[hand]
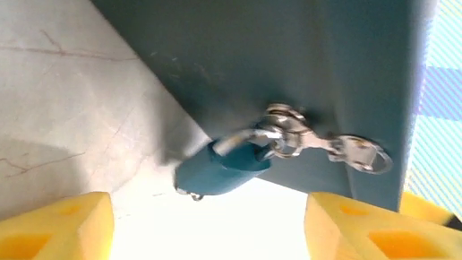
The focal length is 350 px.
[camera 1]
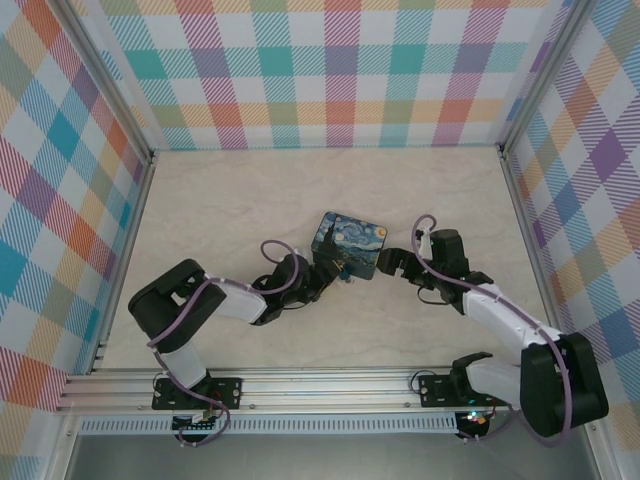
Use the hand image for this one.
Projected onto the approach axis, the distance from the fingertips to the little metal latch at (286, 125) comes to 0.5 inches.
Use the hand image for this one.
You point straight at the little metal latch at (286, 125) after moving 0.8 inches to the right and 0.7 inches up.
